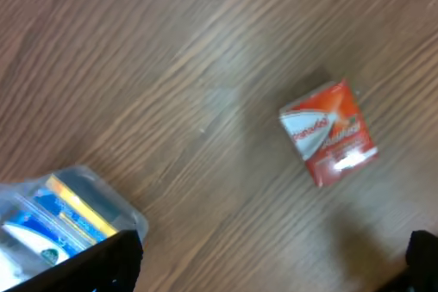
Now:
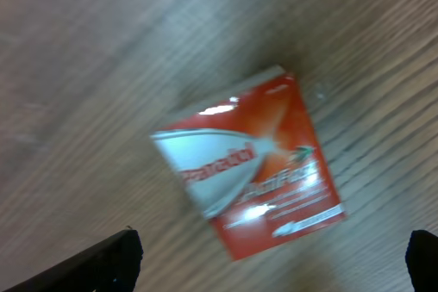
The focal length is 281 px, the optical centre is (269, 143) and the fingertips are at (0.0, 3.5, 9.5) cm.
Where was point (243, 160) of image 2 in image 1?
[322, 126]
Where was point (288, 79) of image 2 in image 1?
[340, 85]
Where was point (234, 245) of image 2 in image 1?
[320, 176]
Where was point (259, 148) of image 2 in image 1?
[330, 118]
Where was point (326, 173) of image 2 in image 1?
[365, 130]
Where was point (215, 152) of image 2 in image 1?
[308, 123]
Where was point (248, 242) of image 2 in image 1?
[327, 173]
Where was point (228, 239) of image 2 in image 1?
[316, 172]
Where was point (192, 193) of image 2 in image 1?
[297, 146]
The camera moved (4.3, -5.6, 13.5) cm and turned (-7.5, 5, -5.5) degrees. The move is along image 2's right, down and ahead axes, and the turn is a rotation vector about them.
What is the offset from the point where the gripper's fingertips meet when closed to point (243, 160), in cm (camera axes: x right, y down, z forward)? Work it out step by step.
In image 1: (322, 126)
Lens distortion: small
Corrected for the turn = (322, 126) rotated by (7.5, -5, 5.5) degrees = (301, 93)
Parallax in y = 93 - 160 = -67 px
Pixels from centre = 93 - 143 = -50 px
Depth = (focal length × move down - pixels from centre × move ahead) / parallax = (281 × (-5.6) - (-50) × 13.5) / (-67) = (-1573.6 - (-675)) / (-67) = -898.6 / (-67) = 13.4 cm
Right of the camera = (x - centre x) × depth / focal length = (243 - 269) × 13.4 / 281 = -1.2 cm
Down from the camera = (y - centre y) × depth / focal length = (160 - 143) × 13.4 / 281 = 0.8 cm
From the fingertips = (right, down, depth) - fingertips = (-1.2, 0.8, 13.4) - (0.0, 3.5, 9.5) = (-1.2, -2.7, 3.9) cm
Would closing now pinch that exact spot? no
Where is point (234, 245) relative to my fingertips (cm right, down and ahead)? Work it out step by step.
In image 1: (320, 176)
Lens distortion: small
Corrected for the turn = (320, 176) rotated by (7.5, -5, 5.5) degrees = (293, 142)
Parallax in y = 142 - 245 = -103 px
Pixels from centre = 142 - 143 = -1 px
Depth = (focal length × move down - pixels from centre × move ahead) / parallax = (281 × (-5.6) - (-1) × 13.5) / (-103) = (-1573.6 - (-13.5)) / (-103) = -1560.1 / (-103) = 15.1 cm
Right of the camera = (x - centre x) × depth / focal length = (234 - 269) × 15.1 / 281 = -1.9 cm
Down from the camera = (y - centre y) × depth / focal length = (245 - 143) × 15.1 / 281 = 5.5 cm
From the fingertips = (right, down, depth) - fingertips = (-1.9, 5.5, 15.1) - (0.0, 3.5, 9.5) = (-1.9, 2.0, 5.6) cm
Would closing now pinch that exact spot? no
